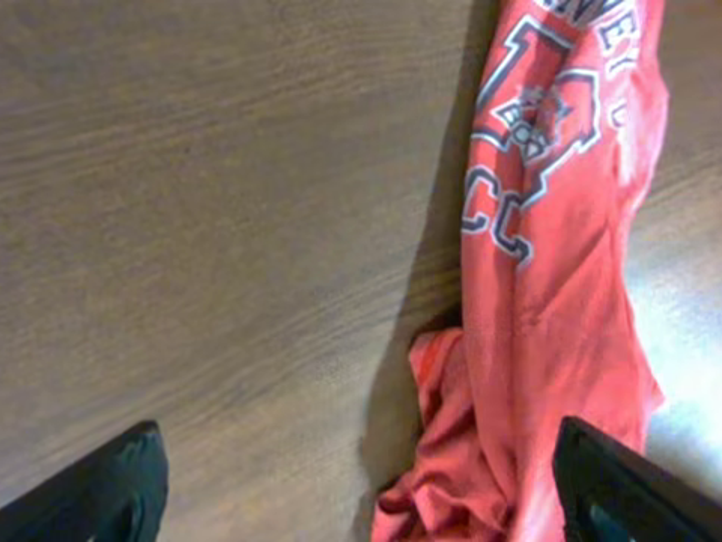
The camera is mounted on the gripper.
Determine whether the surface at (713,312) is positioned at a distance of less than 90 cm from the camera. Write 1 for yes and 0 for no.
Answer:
1
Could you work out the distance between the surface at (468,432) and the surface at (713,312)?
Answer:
30.8 cm
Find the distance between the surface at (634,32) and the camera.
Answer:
36.7 cm
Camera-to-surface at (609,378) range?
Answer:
31.3 cm
